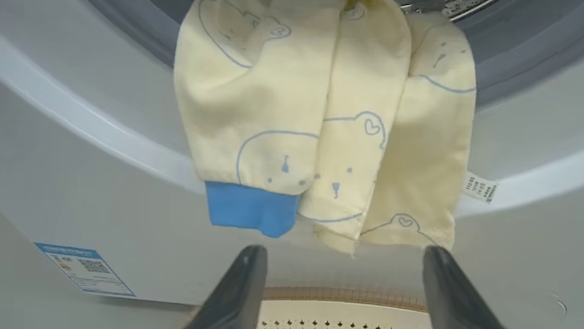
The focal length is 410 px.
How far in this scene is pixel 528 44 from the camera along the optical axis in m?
0.206

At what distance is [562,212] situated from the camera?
0.267 metres

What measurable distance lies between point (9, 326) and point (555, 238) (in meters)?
0.612

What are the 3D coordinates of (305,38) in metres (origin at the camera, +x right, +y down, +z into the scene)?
(0.009, -0.076, 0.259)

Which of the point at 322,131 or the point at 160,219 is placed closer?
the point at 322,131

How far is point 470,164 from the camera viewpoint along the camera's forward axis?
27.8 cm

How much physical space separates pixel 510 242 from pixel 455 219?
0.055m

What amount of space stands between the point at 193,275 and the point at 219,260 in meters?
0.053

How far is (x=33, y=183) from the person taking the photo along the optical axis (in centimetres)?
35.0

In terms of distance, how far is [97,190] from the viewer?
343mm

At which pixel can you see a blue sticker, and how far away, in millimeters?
(87, 269), 474 millimeters

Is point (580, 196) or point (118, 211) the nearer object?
point (580, 196)

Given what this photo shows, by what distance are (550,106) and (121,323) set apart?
515mm

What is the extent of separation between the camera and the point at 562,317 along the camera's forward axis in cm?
39.5

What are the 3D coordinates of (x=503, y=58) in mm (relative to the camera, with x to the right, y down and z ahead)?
(114, -58, 215)

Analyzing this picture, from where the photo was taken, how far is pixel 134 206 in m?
0.352

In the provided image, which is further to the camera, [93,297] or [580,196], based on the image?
[93,297]

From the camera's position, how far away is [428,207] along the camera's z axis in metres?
0.287
